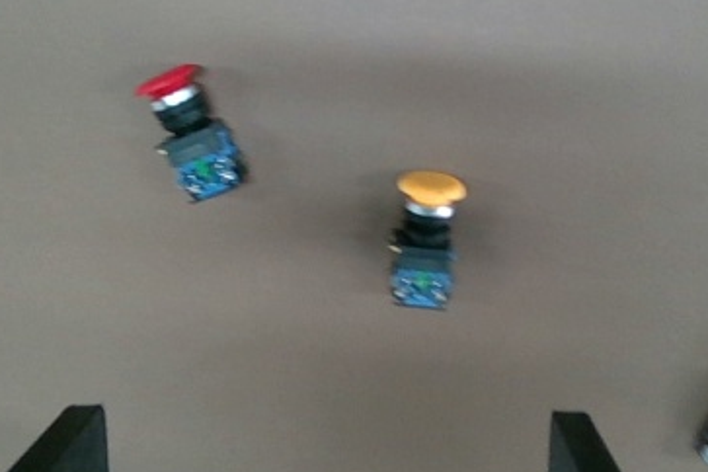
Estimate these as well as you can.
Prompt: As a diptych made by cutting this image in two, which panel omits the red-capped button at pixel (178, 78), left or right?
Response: right

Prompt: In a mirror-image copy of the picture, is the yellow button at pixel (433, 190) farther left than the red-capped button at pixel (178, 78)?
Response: yes

